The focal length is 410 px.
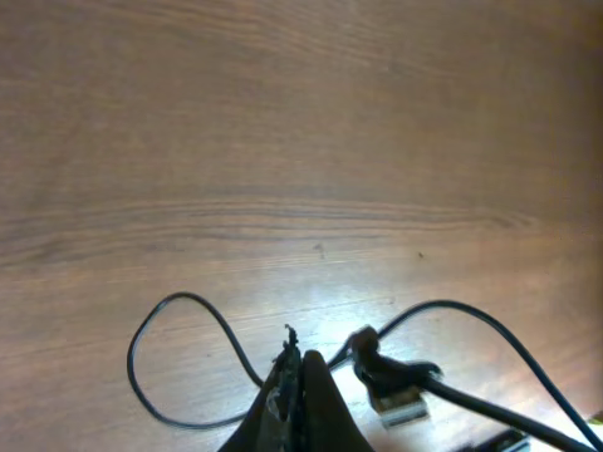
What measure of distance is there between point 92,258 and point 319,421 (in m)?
0.274

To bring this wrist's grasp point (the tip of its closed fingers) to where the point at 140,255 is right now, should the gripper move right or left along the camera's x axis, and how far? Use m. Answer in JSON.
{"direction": "left", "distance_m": 0.121}

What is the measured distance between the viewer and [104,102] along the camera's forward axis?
0.285m

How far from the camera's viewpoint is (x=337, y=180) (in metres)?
0.395

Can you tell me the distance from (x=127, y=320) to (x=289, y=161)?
185 millimetres

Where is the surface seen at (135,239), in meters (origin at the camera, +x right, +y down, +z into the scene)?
(-0.123, 0.010, 0.304)

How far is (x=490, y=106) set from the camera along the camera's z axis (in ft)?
1.662

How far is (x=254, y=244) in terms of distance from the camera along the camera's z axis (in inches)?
13.98

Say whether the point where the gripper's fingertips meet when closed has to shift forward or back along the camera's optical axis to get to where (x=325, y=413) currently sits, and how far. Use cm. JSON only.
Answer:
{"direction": "back", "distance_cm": 3.0}

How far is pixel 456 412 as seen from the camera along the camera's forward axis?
1.752 feet

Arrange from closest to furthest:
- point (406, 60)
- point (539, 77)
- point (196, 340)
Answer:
point (196, 340) → point (406, 60) → point (539, 77)

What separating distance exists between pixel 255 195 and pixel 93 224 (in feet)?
0.416

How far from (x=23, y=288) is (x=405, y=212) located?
35.1cm

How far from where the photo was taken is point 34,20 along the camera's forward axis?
0.260 metres

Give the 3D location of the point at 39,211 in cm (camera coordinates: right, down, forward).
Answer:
(-17.3, -1.0, 27.1)

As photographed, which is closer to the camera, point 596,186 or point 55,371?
point 55,371

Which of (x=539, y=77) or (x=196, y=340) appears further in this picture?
(x=539, y=77)

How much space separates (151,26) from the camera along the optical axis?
0.970 ft

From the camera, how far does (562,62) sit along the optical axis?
58.4 cm

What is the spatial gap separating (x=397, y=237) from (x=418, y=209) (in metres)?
0.044

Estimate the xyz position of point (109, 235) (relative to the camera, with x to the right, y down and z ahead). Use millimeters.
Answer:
(-138, 7, 295)

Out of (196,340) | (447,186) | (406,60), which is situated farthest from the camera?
(447,186)

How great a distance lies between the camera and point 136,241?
0.305 m

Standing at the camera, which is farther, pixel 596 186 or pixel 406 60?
pixel 596 186

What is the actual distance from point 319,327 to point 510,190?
1.108 ft

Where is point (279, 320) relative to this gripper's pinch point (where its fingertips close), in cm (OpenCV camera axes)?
(-2.1, 5.3, 28.1)

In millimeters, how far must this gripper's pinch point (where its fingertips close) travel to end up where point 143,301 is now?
249
